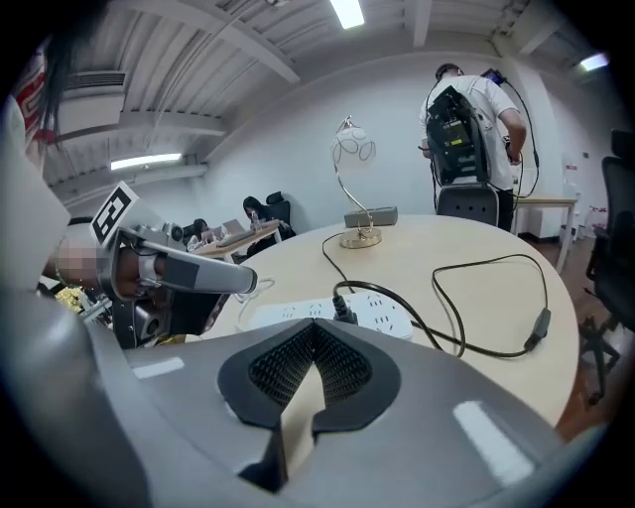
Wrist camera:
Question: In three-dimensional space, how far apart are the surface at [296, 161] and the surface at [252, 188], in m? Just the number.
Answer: 0.910

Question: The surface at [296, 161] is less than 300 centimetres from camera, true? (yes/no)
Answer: Yes

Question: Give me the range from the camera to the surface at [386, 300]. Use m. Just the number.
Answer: 0.186

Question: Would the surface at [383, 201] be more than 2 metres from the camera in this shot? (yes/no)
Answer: No

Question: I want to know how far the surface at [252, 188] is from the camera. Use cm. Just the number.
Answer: 224.7

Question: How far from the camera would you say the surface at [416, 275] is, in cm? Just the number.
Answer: 25.8

